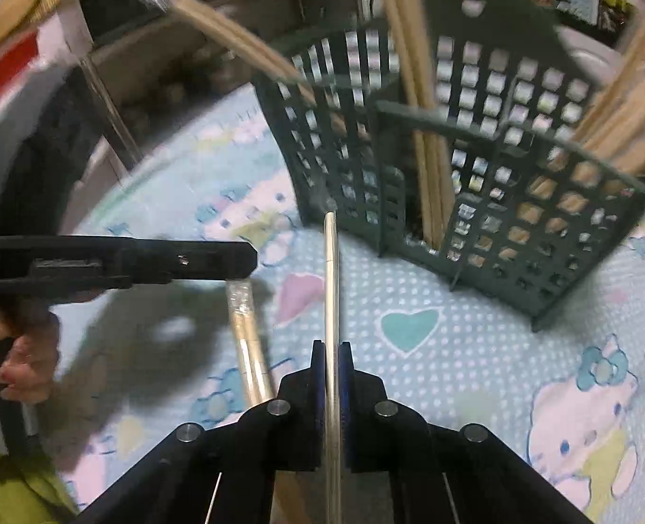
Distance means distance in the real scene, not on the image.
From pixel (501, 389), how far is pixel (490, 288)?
Roughly 6.1 cm.
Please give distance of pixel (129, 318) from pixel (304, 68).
roughly 22.0 cm
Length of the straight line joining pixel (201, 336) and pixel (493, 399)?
Best guess: 18.1 cm.
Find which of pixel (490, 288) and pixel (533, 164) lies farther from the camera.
Pixel (490, 288) is more distant.
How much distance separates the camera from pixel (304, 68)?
Pixel (304, 68) sits about 14.7 cm away.
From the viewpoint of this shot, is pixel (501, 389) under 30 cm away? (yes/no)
yes
